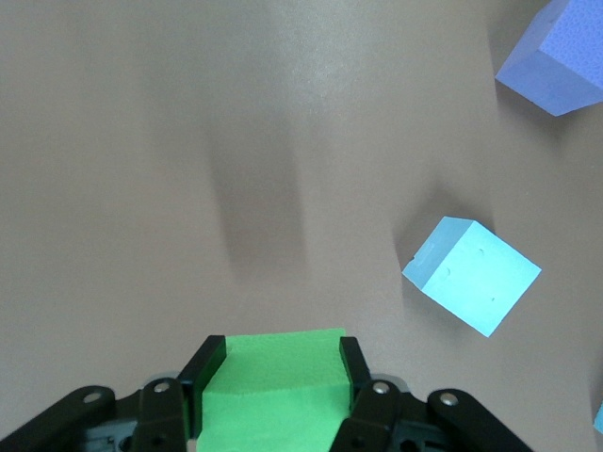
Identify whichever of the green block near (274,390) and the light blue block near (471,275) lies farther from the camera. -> The more distant is the light blue block.
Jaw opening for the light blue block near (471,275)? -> 80 millimeters, roughly.
